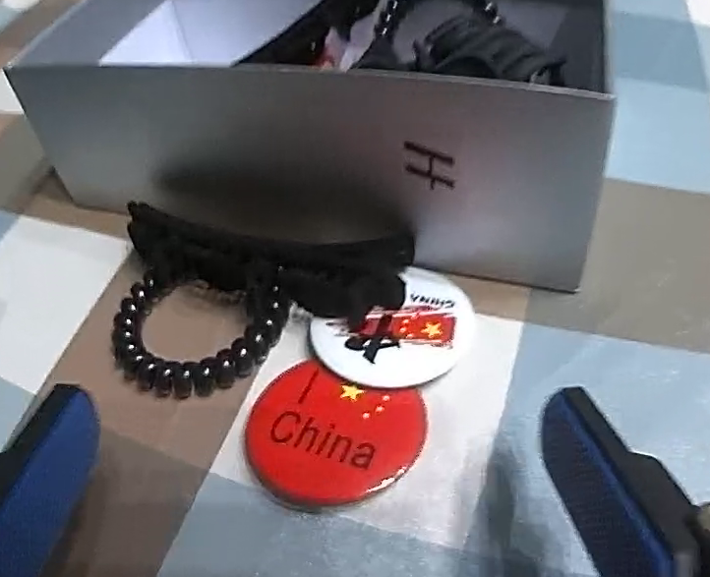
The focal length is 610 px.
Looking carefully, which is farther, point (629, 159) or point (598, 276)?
point (629, 159)

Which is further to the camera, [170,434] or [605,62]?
[170,434]

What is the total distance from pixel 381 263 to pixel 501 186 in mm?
36

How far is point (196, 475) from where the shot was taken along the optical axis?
0.142 m

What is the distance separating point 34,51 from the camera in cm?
17.0

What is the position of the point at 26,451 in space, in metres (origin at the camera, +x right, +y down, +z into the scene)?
(-0.052, 0.027, 0.084)

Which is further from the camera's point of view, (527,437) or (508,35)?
(508,35)

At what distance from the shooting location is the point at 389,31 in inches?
8.00

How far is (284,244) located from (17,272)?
4.31 inches

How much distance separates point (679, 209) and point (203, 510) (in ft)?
0.535

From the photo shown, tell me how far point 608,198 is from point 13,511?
17.8 cm

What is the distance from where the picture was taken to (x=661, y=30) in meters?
0.237

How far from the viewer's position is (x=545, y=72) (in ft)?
0.524

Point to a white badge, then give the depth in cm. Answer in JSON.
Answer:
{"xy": [395, 333], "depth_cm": 15.0}

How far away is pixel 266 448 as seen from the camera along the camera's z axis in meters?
0.137

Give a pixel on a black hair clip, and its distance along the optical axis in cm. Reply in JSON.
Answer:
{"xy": [267, 255], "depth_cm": 15.7}

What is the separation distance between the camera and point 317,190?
0.525 feet

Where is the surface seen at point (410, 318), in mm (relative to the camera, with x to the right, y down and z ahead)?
(14, 8, 154)

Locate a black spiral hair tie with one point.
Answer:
[199,333]

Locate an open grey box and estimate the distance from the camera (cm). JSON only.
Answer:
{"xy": [307, 142], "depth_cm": 14.7}

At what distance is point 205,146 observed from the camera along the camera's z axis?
16.1cm
